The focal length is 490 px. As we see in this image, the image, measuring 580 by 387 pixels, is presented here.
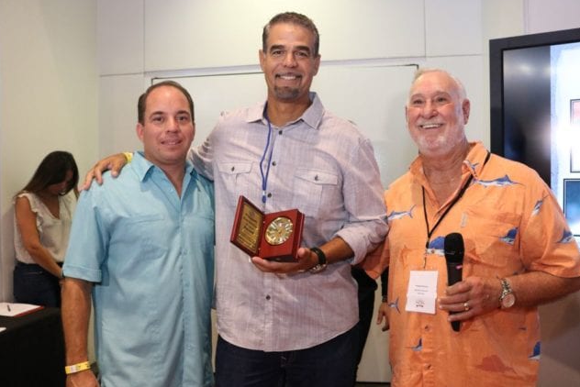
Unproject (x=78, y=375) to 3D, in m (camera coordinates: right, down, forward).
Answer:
(-0.69, 0.59, 1.60)

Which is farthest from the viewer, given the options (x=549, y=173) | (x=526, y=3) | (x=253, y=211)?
(x=526, y=3)

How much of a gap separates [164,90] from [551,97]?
1.98 meters

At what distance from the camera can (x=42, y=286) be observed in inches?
128

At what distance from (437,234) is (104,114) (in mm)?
3189

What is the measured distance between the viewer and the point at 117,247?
5.51ft

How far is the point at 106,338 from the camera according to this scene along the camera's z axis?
5.43 ft

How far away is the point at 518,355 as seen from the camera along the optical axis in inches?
63.1

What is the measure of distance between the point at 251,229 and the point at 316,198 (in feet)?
1.02

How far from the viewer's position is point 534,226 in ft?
5.17

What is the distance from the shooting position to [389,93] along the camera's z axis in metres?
3.56

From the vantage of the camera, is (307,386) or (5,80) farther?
(5,80)

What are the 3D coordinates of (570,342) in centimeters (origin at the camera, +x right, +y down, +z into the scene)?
(168, 89, 294)

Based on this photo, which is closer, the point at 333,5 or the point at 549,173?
the point at 549,173

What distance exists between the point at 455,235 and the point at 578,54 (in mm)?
1669

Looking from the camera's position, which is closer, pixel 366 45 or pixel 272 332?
pixel 272 332

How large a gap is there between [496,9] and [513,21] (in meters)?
0.15

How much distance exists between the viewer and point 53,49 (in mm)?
3603

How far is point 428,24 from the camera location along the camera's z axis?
3.45m

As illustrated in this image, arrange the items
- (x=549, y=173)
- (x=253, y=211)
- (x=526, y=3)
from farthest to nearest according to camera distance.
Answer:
(x=526, y=3)
(x=549, y=173)
(x=253, y=211)

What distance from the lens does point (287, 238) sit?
4.76 ft

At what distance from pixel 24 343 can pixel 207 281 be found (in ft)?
5.01

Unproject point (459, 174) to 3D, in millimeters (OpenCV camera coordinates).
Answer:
(599, -66, 1737)
